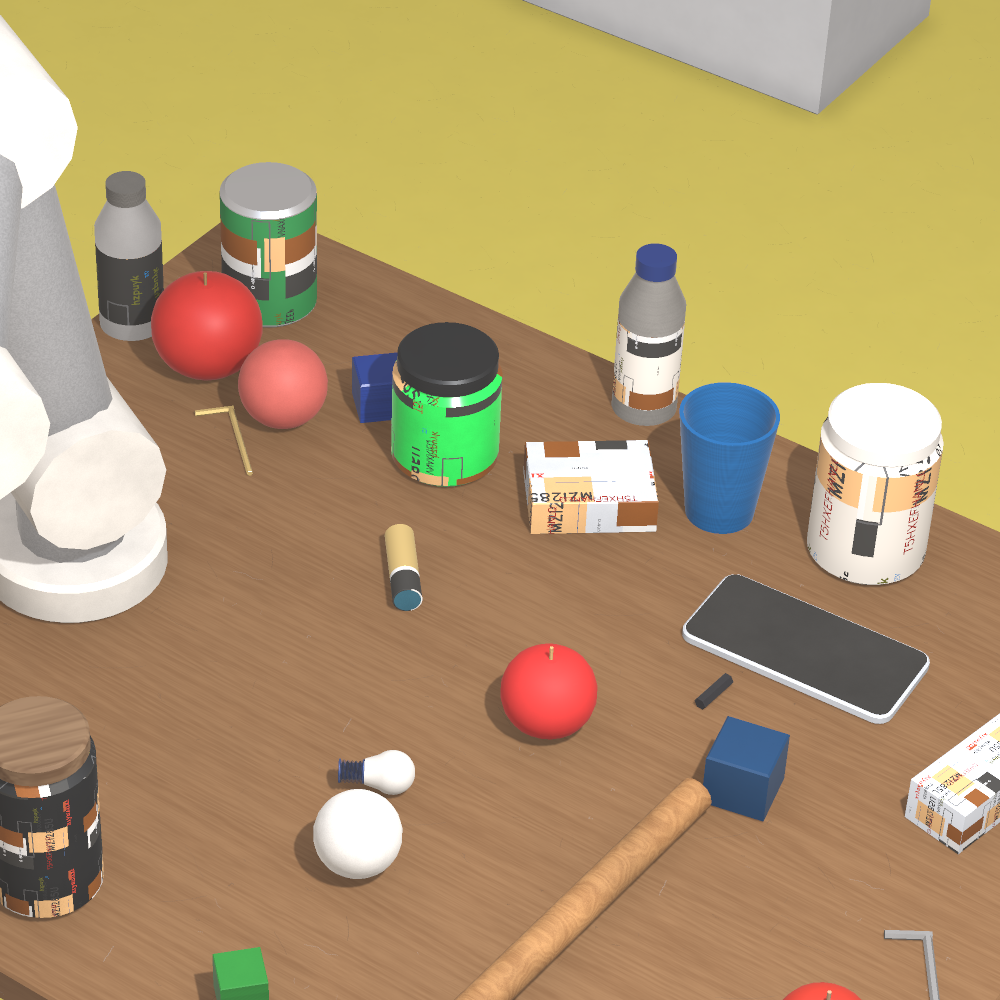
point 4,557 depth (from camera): 2.18 meters.
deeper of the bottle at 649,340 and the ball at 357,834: The bottle.
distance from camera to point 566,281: 3.78 meters.
